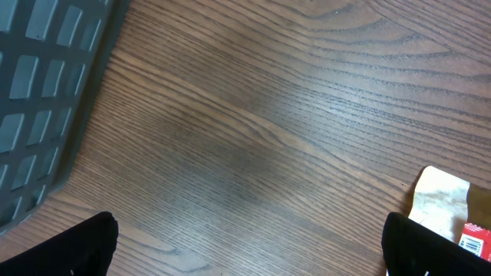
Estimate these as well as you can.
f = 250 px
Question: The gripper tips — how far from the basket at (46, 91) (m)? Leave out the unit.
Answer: 0.164

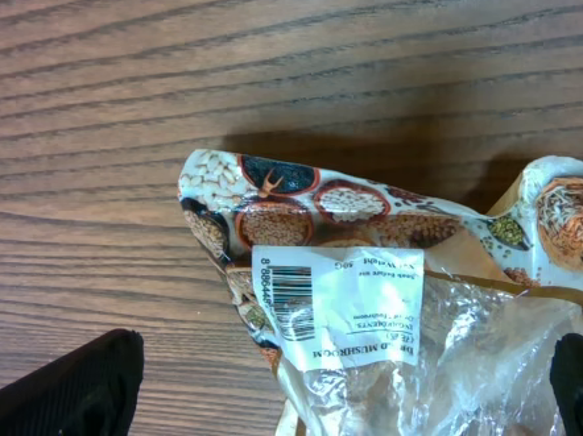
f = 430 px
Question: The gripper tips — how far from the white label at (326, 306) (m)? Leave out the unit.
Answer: 0.028

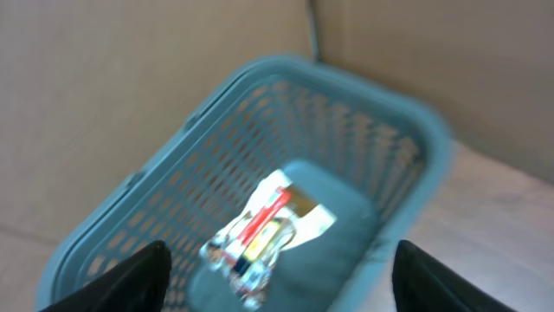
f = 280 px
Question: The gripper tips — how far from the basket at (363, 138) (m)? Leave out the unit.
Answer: 0.340

